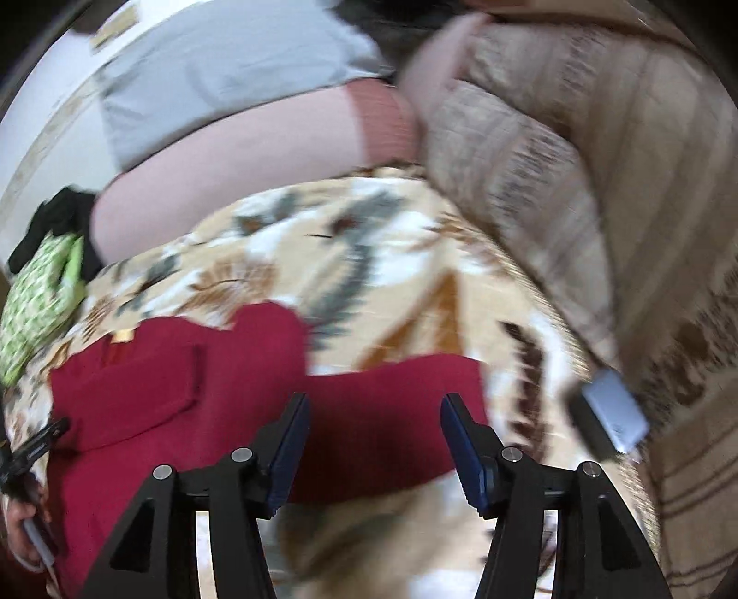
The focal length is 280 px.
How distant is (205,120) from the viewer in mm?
385

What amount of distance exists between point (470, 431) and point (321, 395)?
15.1 cm

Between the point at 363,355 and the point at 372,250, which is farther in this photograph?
the point at 372,250

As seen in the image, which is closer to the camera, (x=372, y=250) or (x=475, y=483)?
(x=475, y=483)

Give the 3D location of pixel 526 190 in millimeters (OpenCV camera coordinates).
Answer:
(175, -154, 260)

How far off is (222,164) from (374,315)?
0.392m

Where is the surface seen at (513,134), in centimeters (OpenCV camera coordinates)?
(17.6, -23.6, 25.9)

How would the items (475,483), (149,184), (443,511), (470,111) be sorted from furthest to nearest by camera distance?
(149,184)
(470,111)
(443,511)
(475,483)

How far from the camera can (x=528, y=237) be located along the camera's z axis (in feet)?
0.889

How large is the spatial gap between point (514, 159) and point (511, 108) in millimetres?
86

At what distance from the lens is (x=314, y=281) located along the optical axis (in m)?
0.303

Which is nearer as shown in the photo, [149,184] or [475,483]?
[475,483]

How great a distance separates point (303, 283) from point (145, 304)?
29.5 cm

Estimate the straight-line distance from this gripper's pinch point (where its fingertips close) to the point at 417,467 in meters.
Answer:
0.086

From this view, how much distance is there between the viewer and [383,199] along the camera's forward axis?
0.389 meters

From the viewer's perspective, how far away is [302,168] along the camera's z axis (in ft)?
1.353

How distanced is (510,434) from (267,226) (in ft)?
1.483

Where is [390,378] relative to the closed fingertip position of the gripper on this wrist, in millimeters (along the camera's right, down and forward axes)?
(14, 3, 87)

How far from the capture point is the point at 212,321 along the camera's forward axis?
1.034 ft

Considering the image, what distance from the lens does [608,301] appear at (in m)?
0.195

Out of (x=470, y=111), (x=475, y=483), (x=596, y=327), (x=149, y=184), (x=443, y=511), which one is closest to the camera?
(x=475, y=483)

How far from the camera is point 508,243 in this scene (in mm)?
300

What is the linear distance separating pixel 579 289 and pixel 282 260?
340 millimetres

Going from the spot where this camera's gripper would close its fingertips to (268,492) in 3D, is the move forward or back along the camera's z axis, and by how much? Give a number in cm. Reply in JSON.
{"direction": "back", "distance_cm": 6.5}

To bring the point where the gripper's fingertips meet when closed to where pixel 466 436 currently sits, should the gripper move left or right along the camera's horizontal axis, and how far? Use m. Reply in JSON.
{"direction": "right", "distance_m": 0.030}

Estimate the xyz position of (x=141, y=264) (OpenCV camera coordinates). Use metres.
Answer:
(-0.459, -0.124, 0.425)

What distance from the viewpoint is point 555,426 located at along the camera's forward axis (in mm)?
185
